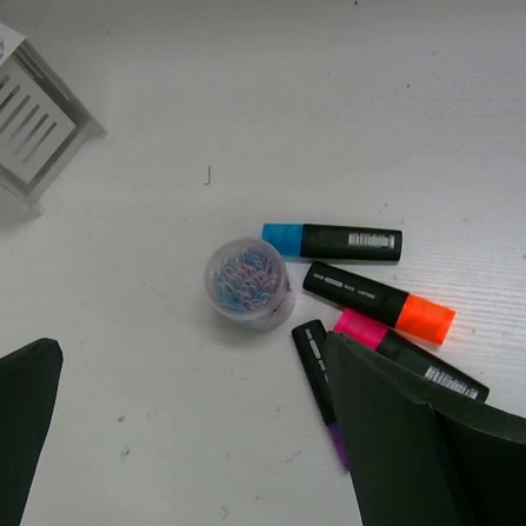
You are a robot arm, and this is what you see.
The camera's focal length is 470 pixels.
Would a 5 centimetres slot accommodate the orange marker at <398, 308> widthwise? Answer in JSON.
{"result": true}
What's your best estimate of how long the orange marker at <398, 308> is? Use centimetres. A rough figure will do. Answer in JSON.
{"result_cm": 10}
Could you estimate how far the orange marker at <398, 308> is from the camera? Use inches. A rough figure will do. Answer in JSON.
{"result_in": 13}
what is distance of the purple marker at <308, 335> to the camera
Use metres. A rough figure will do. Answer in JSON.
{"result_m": 0.34}
